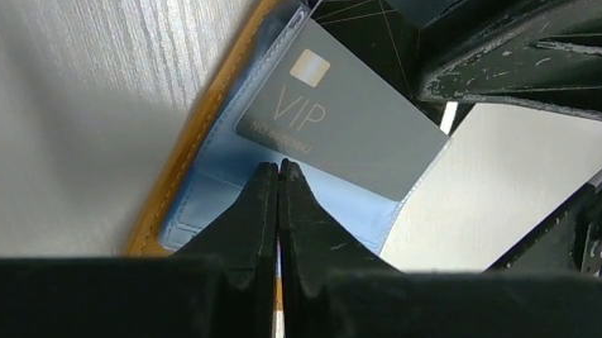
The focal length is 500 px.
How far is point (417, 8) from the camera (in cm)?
16.7
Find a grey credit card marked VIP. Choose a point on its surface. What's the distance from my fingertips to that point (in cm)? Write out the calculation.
Where the fingertips would meet: at (279, 174), depth ~ 14.9 cm
Grey credit card marked VIP: at (324, 110), depth ~ 15.2 cm
Forward = object depth - fingertip depth = 15.2 - 14.9 = 0.3 cm
Right of the fingertips ~ 1.4 cm
Down from the fingertips ~ -1.9 cm
Total distance = sqrt(forward**2 + right**2 + down**2) = sqrt(0.3**2 + 1.4**2 + (-1.9)**2) = 2.4 cm
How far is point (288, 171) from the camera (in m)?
0.13
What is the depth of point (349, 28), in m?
0.14
